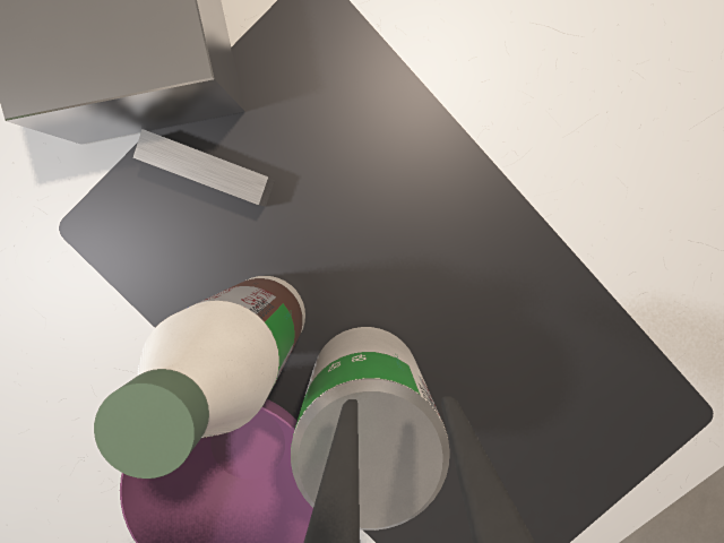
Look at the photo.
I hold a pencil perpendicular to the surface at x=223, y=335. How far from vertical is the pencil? 66 deg
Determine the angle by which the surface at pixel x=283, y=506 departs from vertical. 34 deg
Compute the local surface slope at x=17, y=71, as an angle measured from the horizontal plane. 0 deg
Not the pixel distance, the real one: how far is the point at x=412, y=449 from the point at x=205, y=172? 20.1 centimeters
